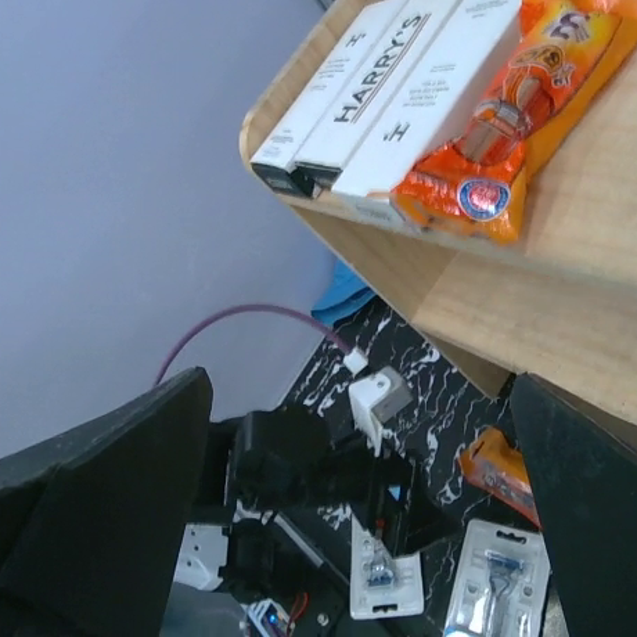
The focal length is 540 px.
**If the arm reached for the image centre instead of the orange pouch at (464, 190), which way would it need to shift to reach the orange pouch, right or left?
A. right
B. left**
A. right

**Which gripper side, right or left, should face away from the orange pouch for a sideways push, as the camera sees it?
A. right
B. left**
B. left

